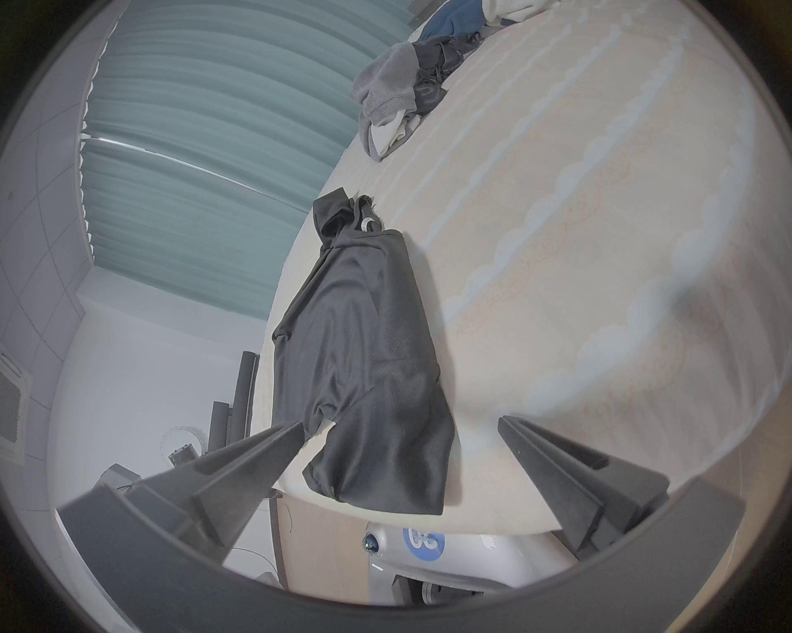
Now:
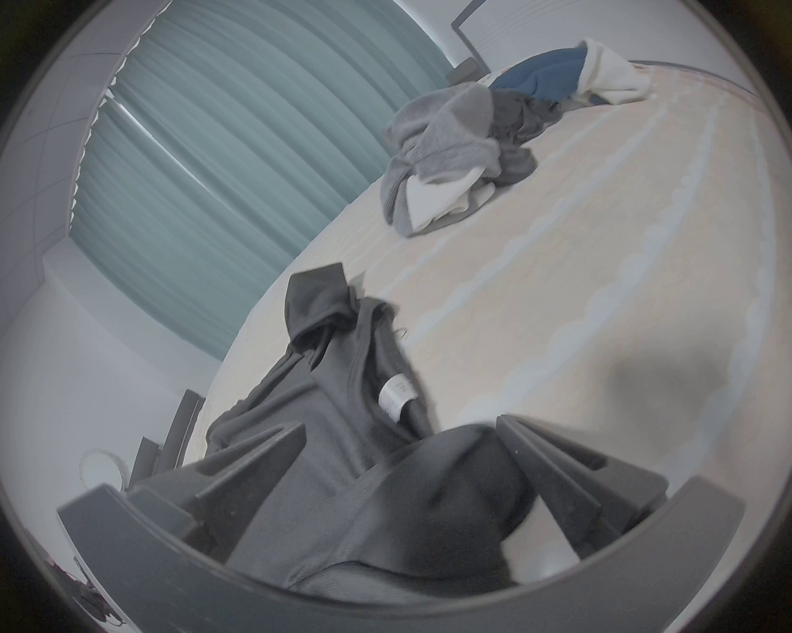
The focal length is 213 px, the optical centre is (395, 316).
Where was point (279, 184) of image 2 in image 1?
[278, 148]
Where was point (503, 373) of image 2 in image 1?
[404, 200]
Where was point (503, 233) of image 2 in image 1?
[417, 143]
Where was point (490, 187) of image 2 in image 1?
[417, 117]
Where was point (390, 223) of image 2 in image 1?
[368, 154]
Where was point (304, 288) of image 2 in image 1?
[323, 204]
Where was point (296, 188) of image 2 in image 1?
[295, 147]
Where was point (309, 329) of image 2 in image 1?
[329, 222]
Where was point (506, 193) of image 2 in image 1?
[426, 118]
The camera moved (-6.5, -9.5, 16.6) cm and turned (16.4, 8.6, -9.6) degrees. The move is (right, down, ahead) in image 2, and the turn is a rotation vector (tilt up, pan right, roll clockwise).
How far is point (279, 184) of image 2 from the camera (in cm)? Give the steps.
Same point in image 1: (278, 148)
Lens distortion: too large to triangulate
Depth by eye ~ 114.4 cm
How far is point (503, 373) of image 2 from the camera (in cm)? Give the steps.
Same point in image 1: (404, 200)
Lens distortion: too large to triangulate
Depth by eye ~ 10.1 cm
